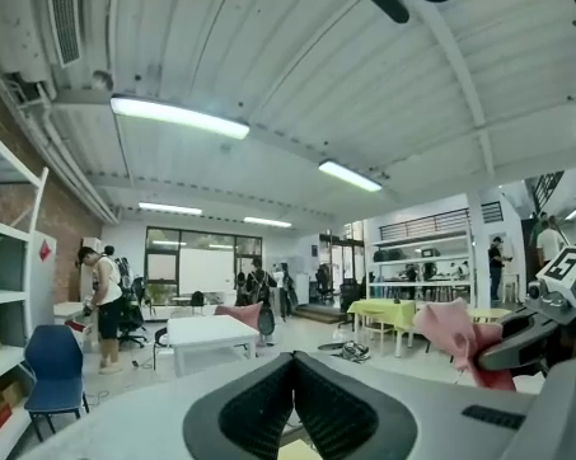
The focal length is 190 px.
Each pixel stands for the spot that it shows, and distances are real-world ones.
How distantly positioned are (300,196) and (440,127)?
2725mm

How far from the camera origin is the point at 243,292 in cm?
317.6

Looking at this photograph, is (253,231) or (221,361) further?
(253,231)

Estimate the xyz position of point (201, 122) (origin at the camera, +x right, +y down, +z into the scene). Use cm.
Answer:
(-73.3, -94.5, 150.6)

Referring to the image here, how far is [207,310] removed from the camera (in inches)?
175.04

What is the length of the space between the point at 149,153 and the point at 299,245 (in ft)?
13.62

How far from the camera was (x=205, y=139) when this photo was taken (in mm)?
2261

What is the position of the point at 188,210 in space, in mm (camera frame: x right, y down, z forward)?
(-1951, -428, 3580)

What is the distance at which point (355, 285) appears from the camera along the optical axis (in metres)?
4.14

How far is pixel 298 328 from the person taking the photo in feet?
12.46

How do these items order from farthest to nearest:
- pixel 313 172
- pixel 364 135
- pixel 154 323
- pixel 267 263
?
pixel 267 263, pixel 154 323, pixel 313 172, pixel 364 135

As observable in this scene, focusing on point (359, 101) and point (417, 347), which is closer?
point (359, 101)

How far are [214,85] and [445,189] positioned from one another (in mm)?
3975

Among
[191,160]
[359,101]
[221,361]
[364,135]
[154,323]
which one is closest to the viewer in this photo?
[221,361]

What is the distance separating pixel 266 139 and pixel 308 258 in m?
3.85

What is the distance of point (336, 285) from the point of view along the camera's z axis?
529.5 cm

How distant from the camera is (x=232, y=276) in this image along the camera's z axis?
4.94m

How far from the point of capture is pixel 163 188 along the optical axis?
10.286 feet

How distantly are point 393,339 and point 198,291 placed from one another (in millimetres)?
4560

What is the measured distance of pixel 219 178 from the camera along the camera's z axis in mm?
3228

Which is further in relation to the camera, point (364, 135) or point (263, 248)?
point (263, 248)

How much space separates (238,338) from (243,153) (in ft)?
7.71

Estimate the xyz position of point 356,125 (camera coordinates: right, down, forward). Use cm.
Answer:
(78.8, -123.9, 208.8)
